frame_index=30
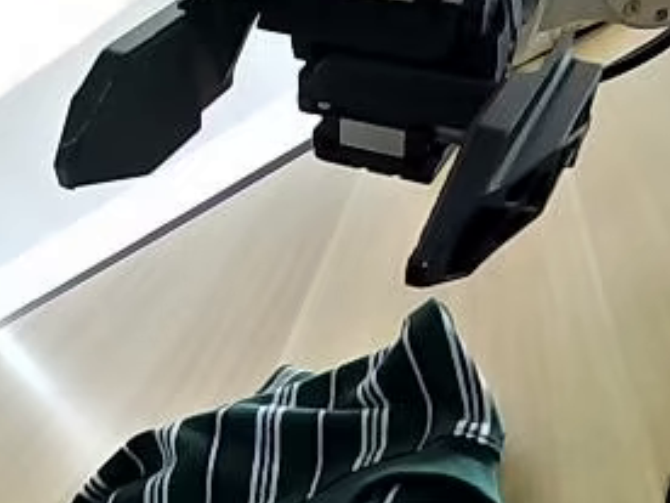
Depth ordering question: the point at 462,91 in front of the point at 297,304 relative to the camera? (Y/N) Y
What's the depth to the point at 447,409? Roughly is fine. approximately 9 in
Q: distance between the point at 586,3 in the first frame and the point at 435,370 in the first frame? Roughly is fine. approximately 6 in
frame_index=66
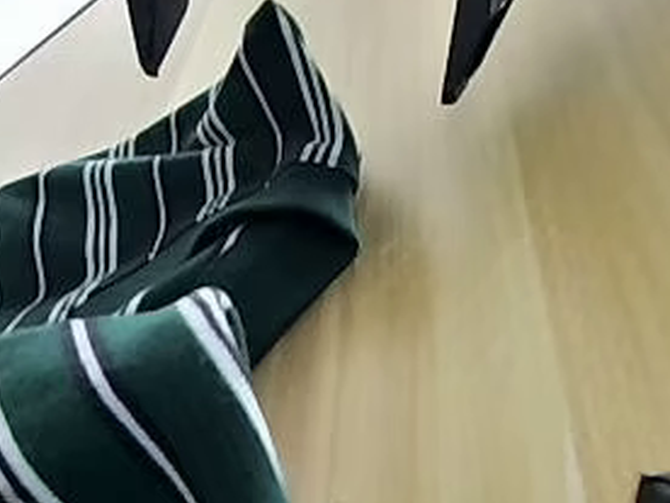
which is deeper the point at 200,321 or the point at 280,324 the point at 280,324
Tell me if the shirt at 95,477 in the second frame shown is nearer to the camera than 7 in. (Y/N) Y
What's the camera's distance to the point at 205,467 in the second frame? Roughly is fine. approximately 4 in
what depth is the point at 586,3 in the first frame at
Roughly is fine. approximately 11 in
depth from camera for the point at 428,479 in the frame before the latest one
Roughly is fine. approximately 8 in
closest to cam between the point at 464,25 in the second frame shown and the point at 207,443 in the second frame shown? the point at 207,443 in the second frame shown
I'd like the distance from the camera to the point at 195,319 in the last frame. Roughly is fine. approximately 4 in
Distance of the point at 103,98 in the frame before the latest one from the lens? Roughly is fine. approximately 7 in
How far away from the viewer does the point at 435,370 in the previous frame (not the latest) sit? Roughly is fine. approximately 9 in
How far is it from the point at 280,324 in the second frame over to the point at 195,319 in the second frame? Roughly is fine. approximately 4 in
